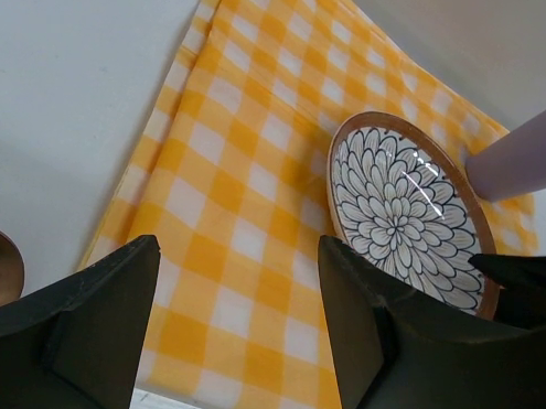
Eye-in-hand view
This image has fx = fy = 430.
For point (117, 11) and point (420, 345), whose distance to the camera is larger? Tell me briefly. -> Probably point (117, 11).
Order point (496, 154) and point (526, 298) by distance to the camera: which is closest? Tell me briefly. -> Closer: point (526, 298)
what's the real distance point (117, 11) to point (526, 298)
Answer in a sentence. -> I get 38.3 cm.
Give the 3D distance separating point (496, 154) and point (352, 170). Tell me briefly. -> approx 21.5 cm
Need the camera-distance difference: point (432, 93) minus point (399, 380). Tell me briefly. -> Looks like 45.5 cm.
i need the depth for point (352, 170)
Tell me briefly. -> Looks like 37.6 cm.
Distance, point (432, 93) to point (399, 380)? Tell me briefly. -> Best guess: 51.4 cm.
